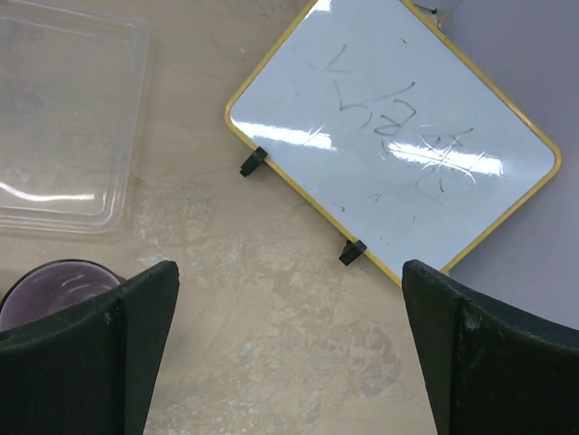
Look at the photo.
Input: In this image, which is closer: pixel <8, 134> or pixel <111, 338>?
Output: pixel <111, 338>
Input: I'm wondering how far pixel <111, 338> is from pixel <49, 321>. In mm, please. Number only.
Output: 15
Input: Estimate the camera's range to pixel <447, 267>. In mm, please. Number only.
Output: 413
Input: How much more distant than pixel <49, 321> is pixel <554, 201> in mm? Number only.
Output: 296
